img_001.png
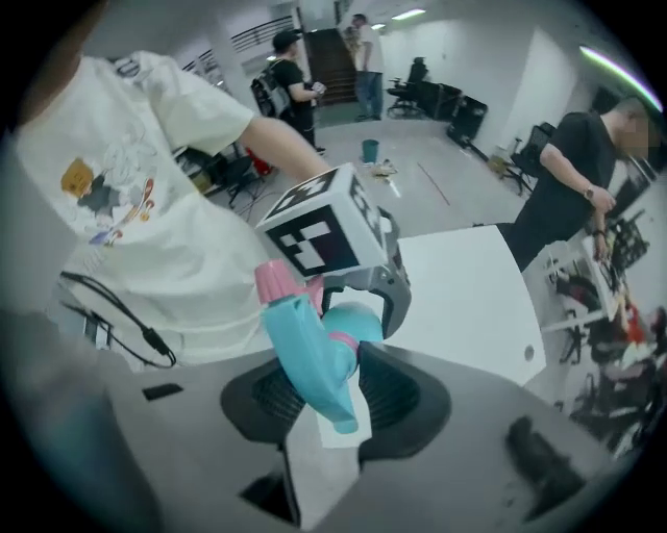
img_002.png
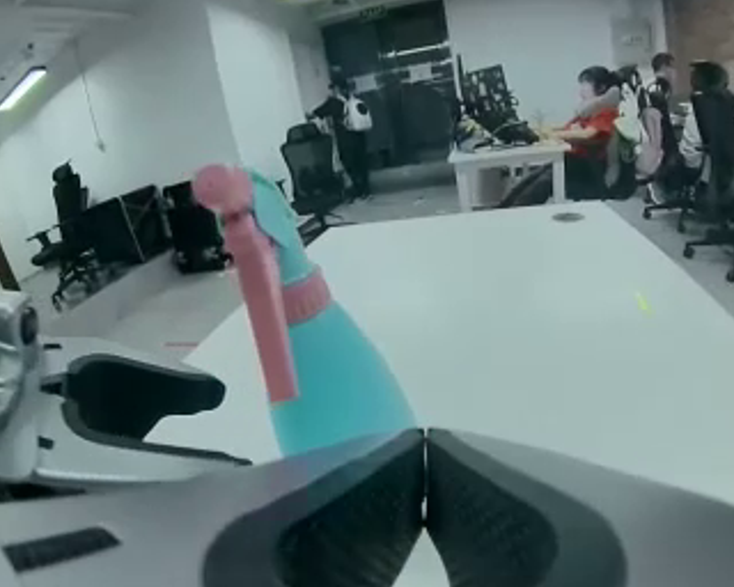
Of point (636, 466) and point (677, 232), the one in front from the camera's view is point (636, 466).
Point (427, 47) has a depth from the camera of 414 centimeters.
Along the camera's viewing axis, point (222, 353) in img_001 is 29 centimeters out.
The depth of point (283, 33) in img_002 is 369 centimeters.
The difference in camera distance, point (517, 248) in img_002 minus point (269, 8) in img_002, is -291 centimeters.
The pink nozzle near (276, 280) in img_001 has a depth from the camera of 7 centimeters.
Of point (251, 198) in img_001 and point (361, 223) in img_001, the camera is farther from point (251, 198) in img_001.
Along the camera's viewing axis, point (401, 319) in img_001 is 18 centimeters out.
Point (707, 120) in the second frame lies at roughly 117 centimeters from the camera.
